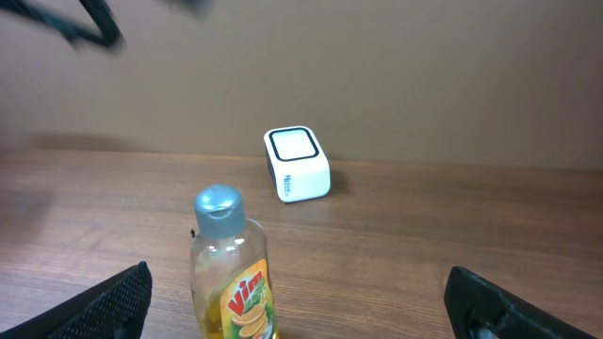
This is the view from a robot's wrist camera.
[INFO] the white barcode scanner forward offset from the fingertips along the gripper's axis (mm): 371
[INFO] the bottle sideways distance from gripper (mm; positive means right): -47
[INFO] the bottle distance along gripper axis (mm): 83
